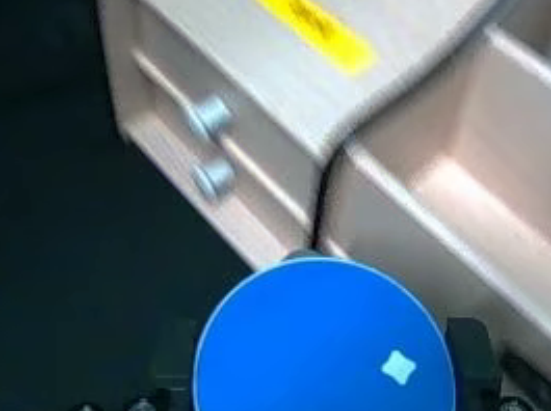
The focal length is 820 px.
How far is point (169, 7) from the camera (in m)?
0.282
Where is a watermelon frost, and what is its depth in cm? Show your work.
Location: (323, 382)
Opposite edges: (192, 393), (456, 393)
Apparent span = 456 - 192 = 264 px
Real span ≈ 4.8 cm
Depth = focal length × real span / apparent span = 820 × 4.8 / 264 = 14.9 cm
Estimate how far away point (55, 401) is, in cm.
27.0
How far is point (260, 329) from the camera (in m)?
0.153
